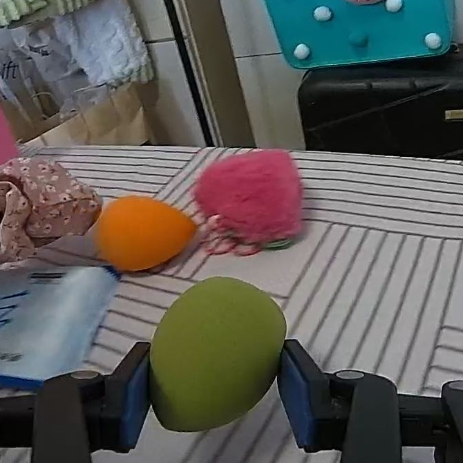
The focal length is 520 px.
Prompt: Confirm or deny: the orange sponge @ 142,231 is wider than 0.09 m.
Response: No.

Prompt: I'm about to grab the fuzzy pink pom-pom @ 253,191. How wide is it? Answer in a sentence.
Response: I'd put it at 0.05 m.

